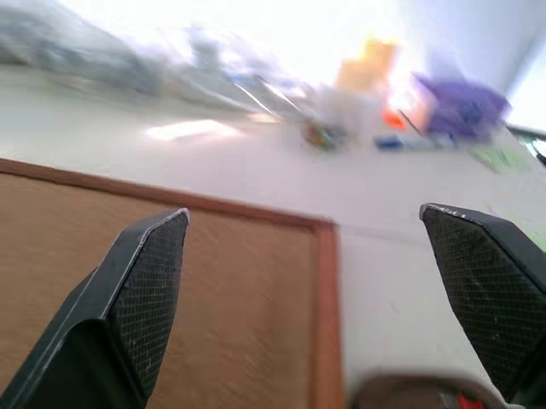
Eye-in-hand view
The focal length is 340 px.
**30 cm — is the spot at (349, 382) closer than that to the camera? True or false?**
true

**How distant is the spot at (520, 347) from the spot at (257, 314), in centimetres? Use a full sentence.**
The actual distance between the spot at (257, 314) and the spot at (520, 347) is close to 16.9 cm.

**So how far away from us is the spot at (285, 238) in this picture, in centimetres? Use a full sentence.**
The camera is separated from the spot at (285, 238) by 27.8 cm.

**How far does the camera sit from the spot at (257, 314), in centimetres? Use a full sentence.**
The camera is separated from the spot at (257, 314) by 21.6 cm.

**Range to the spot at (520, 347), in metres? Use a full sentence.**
Relative to the camera, the spot at (520, 347) sits at a depth of 0.062 m.

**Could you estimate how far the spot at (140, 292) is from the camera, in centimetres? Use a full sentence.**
The distance from the camera to the spot at (140, 292) is 6.6 cm.

